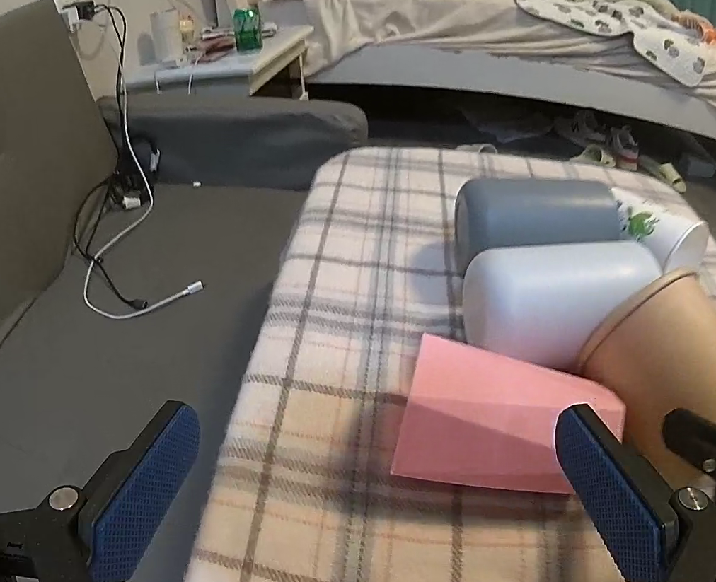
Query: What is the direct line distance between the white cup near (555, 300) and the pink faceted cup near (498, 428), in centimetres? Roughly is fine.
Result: 7cm.
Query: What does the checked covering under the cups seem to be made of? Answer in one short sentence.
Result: It seems to be made of soft, fleecy fabric.
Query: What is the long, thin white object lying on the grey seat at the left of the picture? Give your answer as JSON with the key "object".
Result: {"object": "cable"}
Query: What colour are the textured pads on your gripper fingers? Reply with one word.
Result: Blue
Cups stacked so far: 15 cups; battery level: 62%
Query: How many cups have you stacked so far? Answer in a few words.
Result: 15 cups so far
